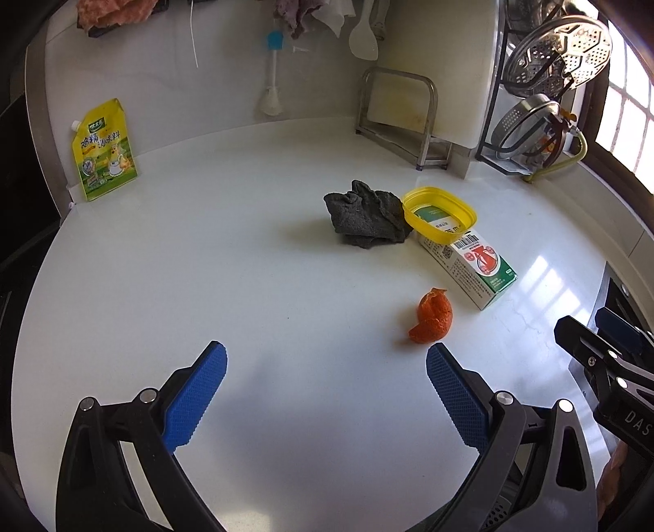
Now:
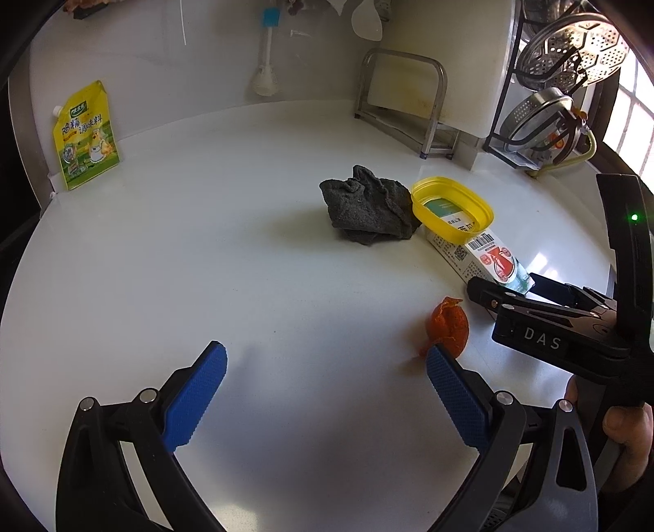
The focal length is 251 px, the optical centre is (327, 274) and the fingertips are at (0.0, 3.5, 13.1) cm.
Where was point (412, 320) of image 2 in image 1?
[404, 309]
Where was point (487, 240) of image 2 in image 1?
[472, 240]
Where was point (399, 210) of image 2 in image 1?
[392, 217]
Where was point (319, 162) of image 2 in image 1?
[322, 176]
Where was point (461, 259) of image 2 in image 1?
[448, 257]
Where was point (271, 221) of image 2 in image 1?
[279, 229]
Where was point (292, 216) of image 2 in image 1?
[300, 225]
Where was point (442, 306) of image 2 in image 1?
[429, 295]
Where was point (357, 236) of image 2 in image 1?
[357, 240]
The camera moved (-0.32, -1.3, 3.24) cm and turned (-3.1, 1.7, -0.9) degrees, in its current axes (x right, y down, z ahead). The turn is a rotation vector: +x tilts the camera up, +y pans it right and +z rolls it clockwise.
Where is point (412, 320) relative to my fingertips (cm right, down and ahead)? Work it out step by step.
In image 1: (404, 309)
Lens distortion: small
Corrected for the turn = (404, 309) rotated by (3.1, -1.7, 0.9) degrees = (395, 296)
Parallax in y = 296 - 320 = -24 px
Pixels from centre = 296 - 274 = 22 px
Depth = (focal length · move down - pixels from centre · move ahead) / parallax = (251 · (-1.3) - 22 · 3.24) / (-24) = (-326.3 - 71.28) / (-24) = -397.58 / (-24) = 16.6 cm
Right of the camera ≈ 5.9 cm
Down from the camera ≈ 3.2 cm
From the fingertips = (right, down, depth) - fingertips = (5.9, 3.2, 16.6) - (0.0, 3.5, 13.1) = (5.9, -0.3, 3.5) cm
Would the fingertips close on that exact spot? no
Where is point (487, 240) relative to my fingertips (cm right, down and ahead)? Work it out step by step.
In image 1: (472, 240)
Lens distortion: too large to triangulate
Depth by eye ≈ 18.7 cm
Right of the camera ≈ 14.2 cm
Down from the camera ≈ -2.9 cm
From the fingertips = (right, down, depth) - fingertips = (14.2, -2.9, 18.7) - (0.0, 3.5, 13.1) = (14.2, -6.4, 5.6) cm
Would the fingertips close on that exact spot? no
